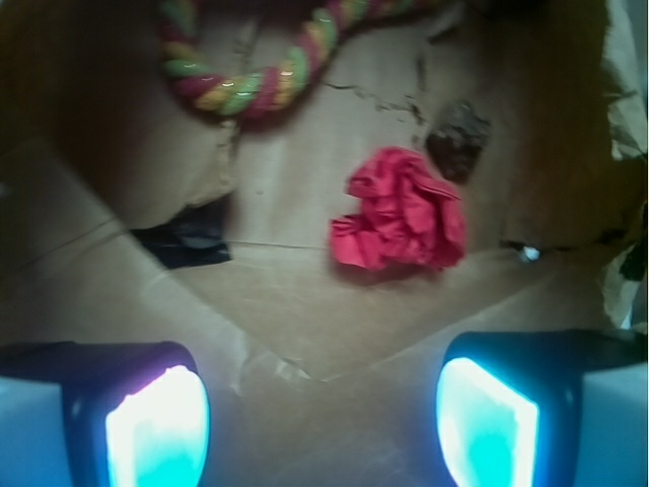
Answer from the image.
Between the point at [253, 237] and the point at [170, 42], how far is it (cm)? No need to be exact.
My estimate is 11 centimeters.
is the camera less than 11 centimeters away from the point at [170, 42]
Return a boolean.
False
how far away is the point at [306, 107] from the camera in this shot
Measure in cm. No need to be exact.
Somewhere near 17 centimeters.
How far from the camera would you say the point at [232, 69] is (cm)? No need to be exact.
It's about 16 centimeters away.
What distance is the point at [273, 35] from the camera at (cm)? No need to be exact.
17 centimeters.
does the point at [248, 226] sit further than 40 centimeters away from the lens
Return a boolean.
False
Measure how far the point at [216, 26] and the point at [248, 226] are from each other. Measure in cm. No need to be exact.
10 centimeters or so.
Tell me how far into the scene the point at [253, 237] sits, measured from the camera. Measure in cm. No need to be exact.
Maybe 16 centimeters.
